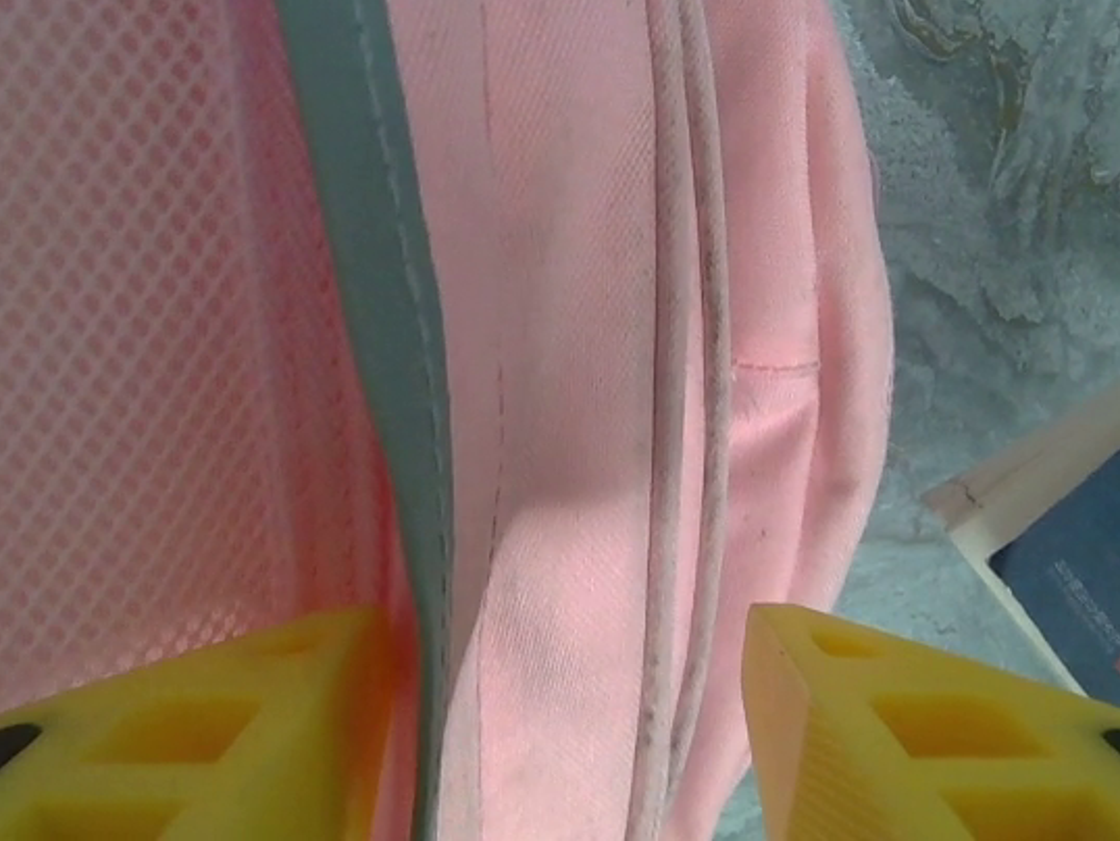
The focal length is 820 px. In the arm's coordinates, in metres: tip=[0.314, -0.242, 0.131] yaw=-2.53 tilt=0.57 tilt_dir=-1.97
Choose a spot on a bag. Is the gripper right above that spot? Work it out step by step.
Bag: at (375, 217)
Spot straight below the gripper: (505, 591)
Gap right in the picture ≈ -0.020 m
Gap up in the picture ≈ 0.048 m
Picture right, in the arm's axes = (cos(yaw), sin(yaw)) = (cos(-2.53), sin(-2.53)) = (-0.819, -0.574)
Picture up, in the arm's axes = (-sin(yaw), cos(yaw)) = (0.574, -0.819)
Move = gap right × picture right + gap up × picture up = -0.020 × (-0.819, -0.574) + 0.048 × (0.574, -0.819) = (0.044, -0.028) m
New position = tip + move = (0.314, -0.242) + (0.044, -0.028) = (0.358, -0.270) m
Length of the move = √(0.044² + (-0.028)²) = 0.052 m
Lined up (within 0.02 m)? 0.052 ≥ 0.02, so no
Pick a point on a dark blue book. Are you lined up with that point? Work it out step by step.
Dark blue book: at (1108, 571)
Spot straight below the gripper: (505, 591)
Gap right in the picture ≈ 0.125 m
Gap up in the picture ≈ -0.022 m, ignoring height (the point only appears above the landing spot because of the viewpoint)
Picture right, in the arm's axes = (cos(yaw), sin(yaw)) = (cos(-2.53), sin(-2.53)) = (-0.819, -0.574)
Picture up, in the arm's axes = (-sin(yaw), cos(yaw)) = (0.574, -0.819)
Move = gap right × picture right + gap up × picture up = 0.125 × (-0.819, -0.574) + (-0.022) × (0.574, -0.819) = (-0.115, -0.054) m
New position = tip + move = (0.314, -0.242) + (-0.115, -0.054) = (0.199, -0.296) m
Length of the move = √((-0.115)² + (-0.054)²) = 0.127 m
Lined up (within 0.02 m)? 0.127 ≥ 0.02, so no
